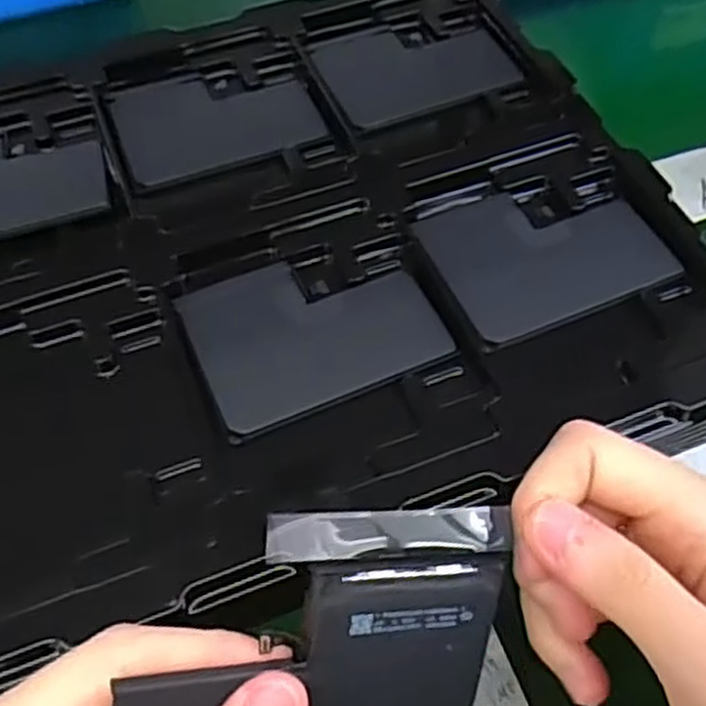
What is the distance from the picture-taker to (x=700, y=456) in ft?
0.989

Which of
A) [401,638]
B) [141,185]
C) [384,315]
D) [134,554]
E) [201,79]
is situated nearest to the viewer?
[401,638]

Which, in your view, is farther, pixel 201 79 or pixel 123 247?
pixel 201 79

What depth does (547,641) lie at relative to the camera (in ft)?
0.700

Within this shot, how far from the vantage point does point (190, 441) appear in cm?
27.6

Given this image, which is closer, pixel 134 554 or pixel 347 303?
pixel 134 554

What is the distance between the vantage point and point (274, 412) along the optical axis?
28.2cm

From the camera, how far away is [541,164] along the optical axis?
342mm

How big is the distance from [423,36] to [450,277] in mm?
163

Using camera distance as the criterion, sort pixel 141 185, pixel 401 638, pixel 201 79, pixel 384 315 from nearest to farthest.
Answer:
pixel 401 638
pixel 384 315
pixel 141 185
pixel 201 79

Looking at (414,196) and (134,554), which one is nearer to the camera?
(134,554)

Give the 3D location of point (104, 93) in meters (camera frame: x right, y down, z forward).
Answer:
(-0.120, -0.125, 0.378)

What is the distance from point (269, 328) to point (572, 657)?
15.7cm

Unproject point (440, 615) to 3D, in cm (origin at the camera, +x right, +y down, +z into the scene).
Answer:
(2.1, 6.4, 19.1)

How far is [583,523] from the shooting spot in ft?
0.622

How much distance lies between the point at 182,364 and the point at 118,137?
0.130m

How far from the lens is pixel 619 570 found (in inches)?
7.10

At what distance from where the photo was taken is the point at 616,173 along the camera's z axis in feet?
1.112

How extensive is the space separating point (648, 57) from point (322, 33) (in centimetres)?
34.1

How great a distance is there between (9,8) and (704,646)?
475mm

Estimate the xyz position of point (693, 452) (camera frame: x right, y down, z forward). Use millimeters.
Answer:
(131, 38, 303)

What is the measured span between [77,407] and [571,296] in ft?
0.634

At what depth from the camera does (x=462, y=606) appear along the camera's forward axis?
19.2cm
